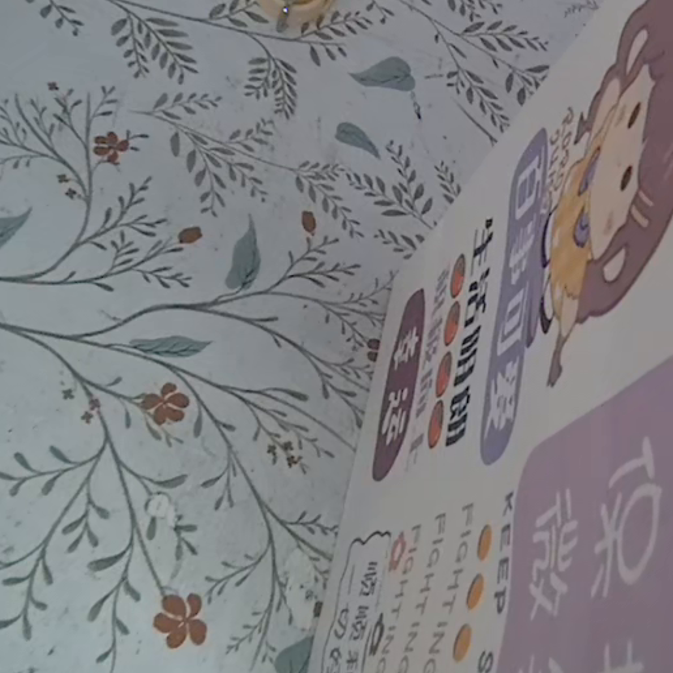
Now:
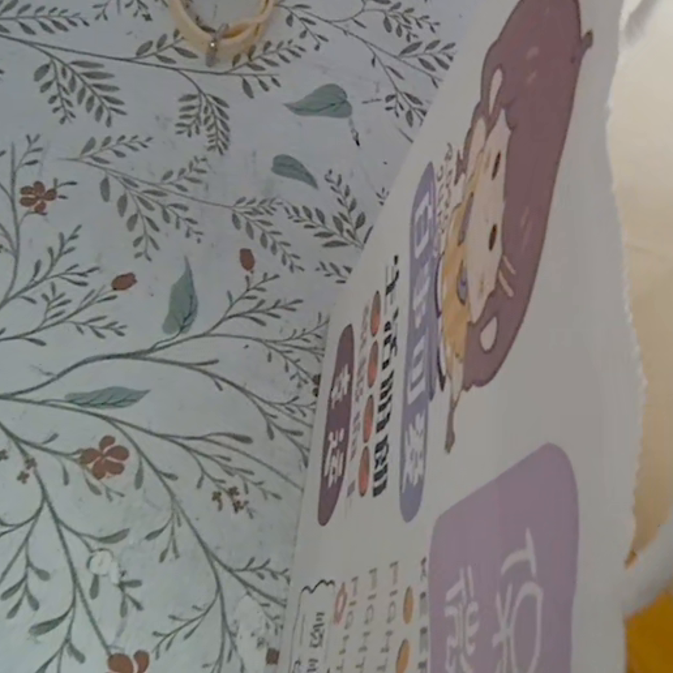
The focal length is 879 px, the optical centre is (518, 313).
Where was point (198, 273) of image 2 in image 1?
[261, 231]
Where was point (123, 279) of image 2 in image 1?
[189, 232]
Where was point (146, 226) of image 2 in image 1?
[213, 182]
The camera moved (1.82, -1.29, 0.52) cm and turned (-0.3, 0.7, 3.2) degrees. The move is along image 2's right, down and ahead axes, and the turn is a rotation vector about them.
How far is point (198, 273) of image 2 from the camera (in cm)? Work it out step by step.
In image 1: (261, 231)
Lens distortion: small
With the camera's turn undone = (261, 231) rotated by (0.3, -0.7, -3.2) degrees = (245, 241)
Parallax in x = 245 − 198 = 47 px
Pixels from centre = 245 − 518 = -273 px
Depth = (focal length × move right − pixels from centre × move ahead) / parallax = (879 × 1.82 − (-273) × 0.52) / 47 = (1599.78 − (-141.96)) / 47 = 1741.74 / 47 = 37.1 cm
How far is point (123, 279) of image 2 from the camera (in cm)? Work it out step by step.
In image 1: (189, 232)
Lens distortion: small
With the camera's turn undone = (189, 232) rotated by (0.3, -0.7, -3.2) degrees = (172, 246)
Parallax in x = 172 − 123 = 49 px
Pixels from centre = 172 − 518 = -346 px
Depth = (focal length × move right − pixels from centre × move ahead) / parallax = (879 × 1.82 − (-346) × 0.52) / 49 = (1599.78 − (-179.92)) / 49 = 1779.7 / 49 = 36.3 cm
